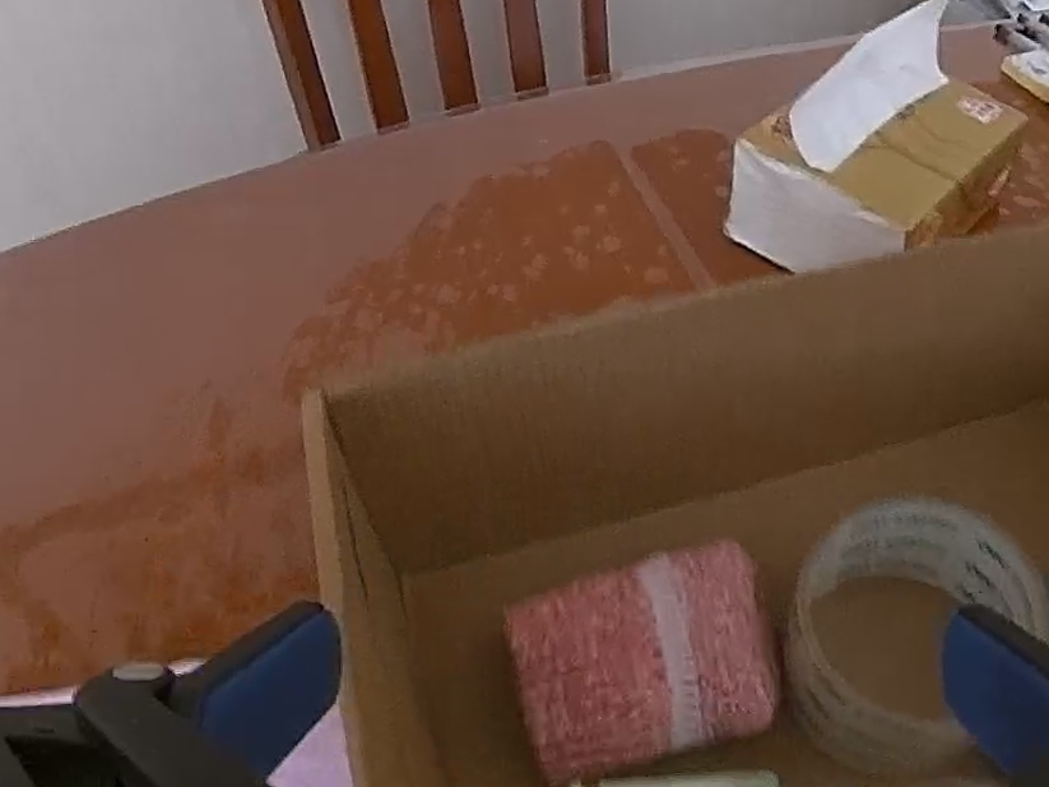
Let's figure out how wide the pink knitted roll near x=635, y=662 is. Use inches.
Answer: About 3.1 in.
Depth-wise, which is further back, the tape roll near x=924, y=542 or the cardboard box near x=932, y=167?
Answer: The cardboard box is farther.
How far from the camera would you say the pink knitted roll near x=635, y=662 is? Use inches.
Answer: It's roughly 11.0 in from the lens.
